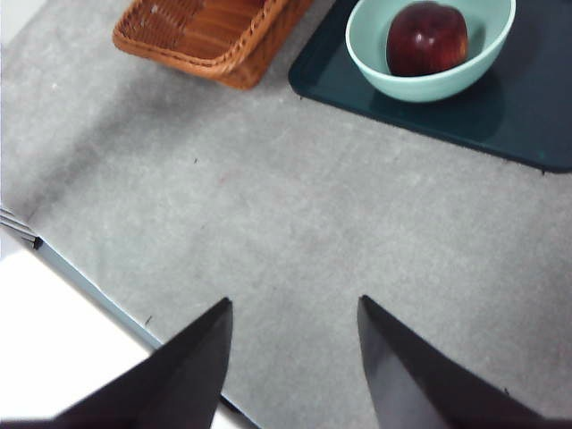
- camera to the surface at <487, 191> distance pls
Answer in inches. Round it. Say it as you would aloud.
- Twelve inches.
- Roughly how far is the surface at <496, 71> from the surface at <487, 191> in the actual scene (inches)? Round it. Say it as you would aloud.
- Four inches.
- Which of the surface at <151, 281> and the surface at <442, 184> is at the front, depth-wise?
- The surface at <442, 184>.
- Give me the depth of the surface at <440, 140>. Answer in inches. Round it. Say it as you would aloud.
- Thirteen inches.
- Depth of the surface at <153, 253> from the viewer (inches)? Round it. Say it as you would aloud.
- Fifteen inches.
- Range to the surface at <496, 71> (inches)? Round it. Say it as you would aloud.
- Thirteen inches.
